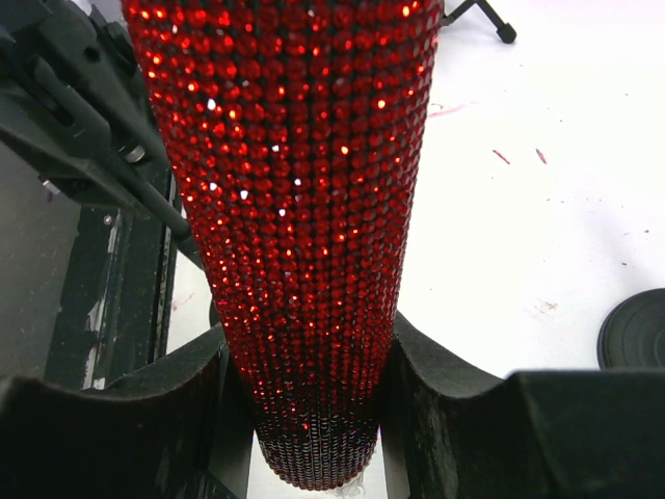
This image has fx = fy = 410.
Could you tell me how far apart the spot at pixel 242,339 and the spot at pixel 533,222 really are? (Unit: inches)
13.8 in.
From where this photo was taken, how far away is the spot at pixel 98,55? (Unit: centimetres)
21.7 cm.
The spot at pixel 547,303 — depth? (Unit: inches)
13.2 in.
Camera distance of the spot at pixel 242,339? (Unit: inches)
3.3 in.
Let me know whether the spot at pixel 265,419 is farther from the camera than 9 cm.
No.
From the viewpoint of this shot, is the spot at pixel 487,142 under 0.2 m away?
No.
